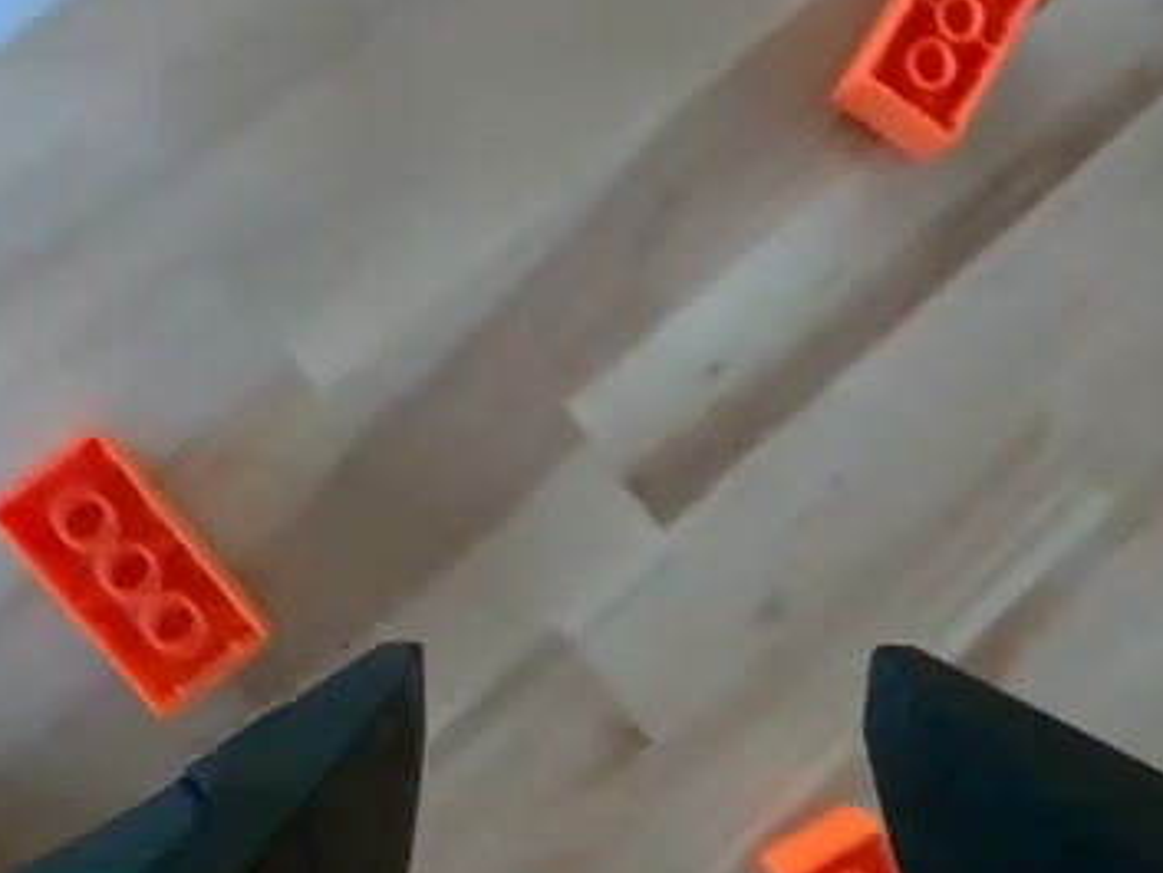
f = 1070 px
[request] If the robot exchanged the positions of the orange-red block @ x=828, y=864 and the orange block @ x=93, y=532, would the orange-red block @ x=828, y=864 appear on the left or right of the orange block @ x=93, y=532?
[reply] Left.
[request] If the orange-red block @ x=828, y=864 were knocked directly away from the orange block @ x=93, y=532, would it slide toward the left or right edge of the picture?
[reply] Right.
